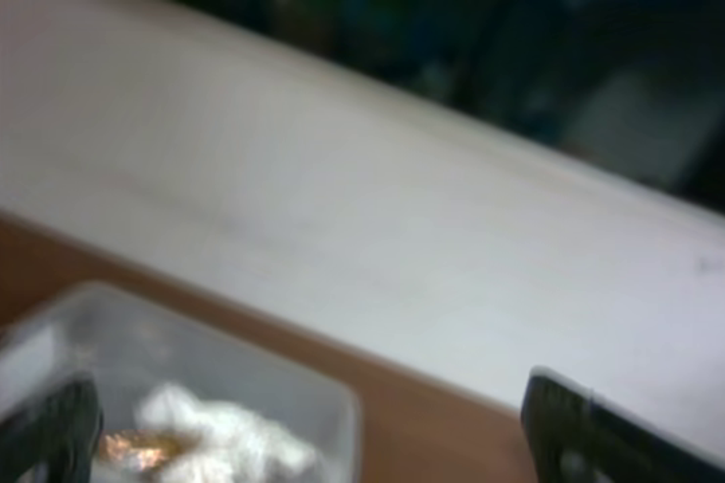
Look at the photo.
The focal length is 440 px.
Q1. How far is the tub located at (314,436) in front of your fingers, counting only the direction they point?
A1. around 26.9 centimetres

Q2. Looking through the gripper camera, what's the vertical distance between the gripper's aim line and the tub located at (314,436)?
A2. down: 33.5 centimetres

